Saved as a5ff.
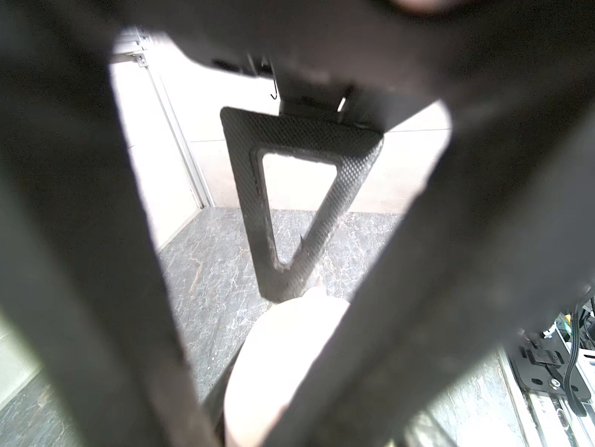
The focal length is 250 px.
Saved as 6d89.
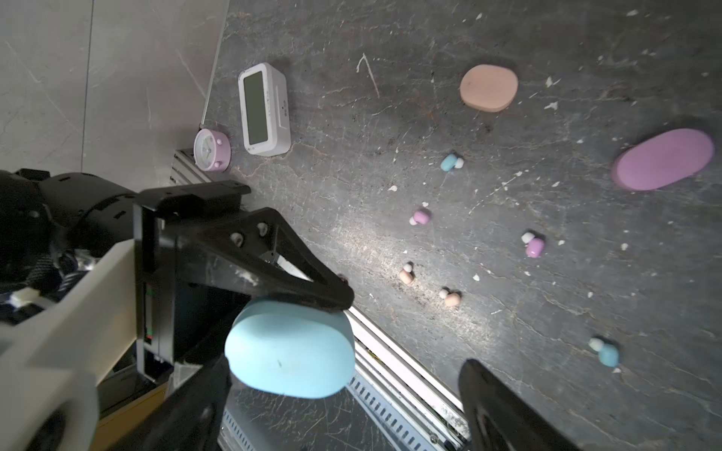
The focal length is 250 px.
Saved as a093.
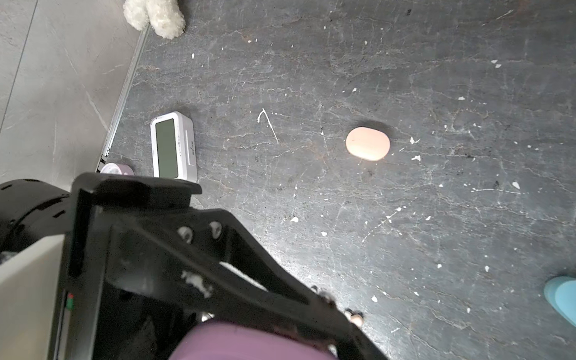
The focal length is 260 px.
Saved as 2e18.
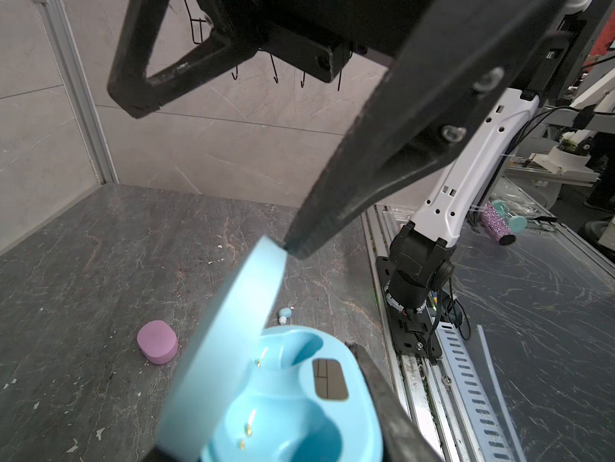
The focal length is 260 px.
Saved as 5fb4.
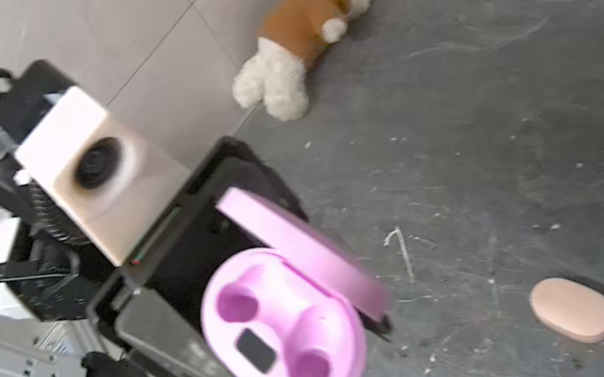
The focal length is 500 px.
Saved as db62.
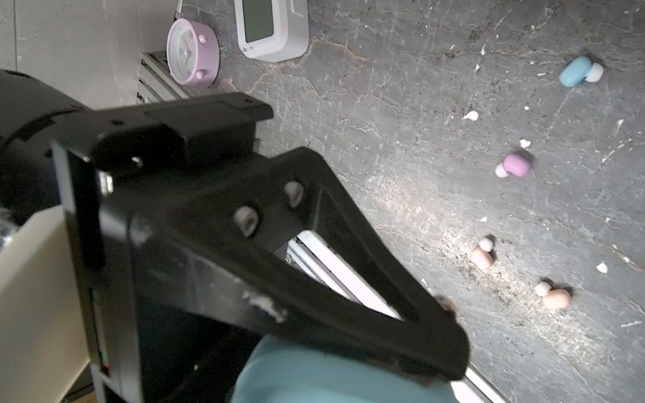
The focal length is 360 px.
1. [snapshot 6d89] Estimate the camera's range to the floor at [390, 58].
about 363 mm
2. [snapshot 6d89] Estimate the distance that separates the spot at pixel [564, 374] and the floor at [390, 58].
about 439 mm
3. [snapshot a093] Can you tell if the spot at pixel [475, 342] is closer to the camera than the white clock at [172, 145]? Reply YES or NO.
YES
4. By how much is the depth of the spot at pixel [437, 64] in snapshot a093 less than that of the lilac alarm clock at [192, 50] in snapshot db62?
115 mm
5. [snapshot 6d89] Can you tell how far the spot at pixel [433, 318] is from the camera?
about 366 mm
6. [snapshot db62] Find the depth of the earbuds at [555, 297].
about 283 mm
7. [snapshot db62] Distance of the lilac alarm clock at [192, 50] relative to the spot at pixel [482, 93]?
about 399 mm
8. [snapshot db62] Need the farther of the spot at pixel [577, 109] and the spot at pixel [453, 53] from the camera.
the spot at pixel [453, 53]
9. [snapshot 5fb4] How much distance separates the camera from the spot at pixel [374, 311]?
about 154 mm
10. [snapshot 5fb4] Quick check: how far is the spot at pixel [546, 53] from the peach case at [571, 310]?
about 313 mm
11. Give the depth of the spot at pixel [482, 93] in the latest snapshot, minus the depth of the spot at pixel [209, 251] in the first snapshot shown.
-314 mm
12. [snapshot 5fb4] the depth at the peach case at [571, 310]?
about 478 mm
